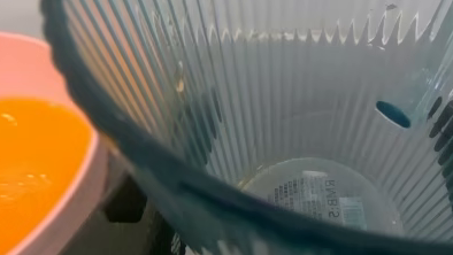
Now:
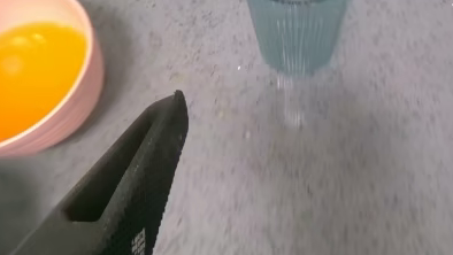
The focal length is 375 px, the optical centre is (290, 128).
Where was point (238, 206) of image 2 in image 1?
out of view
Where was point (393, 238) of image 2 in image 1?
out of view
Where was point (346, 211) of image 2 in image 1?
out of view
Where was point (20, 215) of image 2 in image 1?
out of view
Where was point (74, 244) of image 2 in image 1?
on the gripper
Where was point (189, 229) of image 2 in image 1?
out of view
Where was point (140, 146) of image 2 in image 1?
on the gripper
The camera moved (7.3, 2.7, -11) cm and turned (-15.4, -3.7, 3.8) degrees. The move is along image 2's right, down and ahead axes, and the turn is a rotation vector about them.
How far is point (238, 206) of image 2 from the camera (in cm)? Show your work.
Match in image 1: out of view, so can't triangulate
Depth by eye ≈ 30.2 cm
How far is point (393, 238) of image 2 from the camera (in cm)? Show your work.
Match in image 1: out of view, so can't triangulate
Depth by eye ≈ 29.2 cm
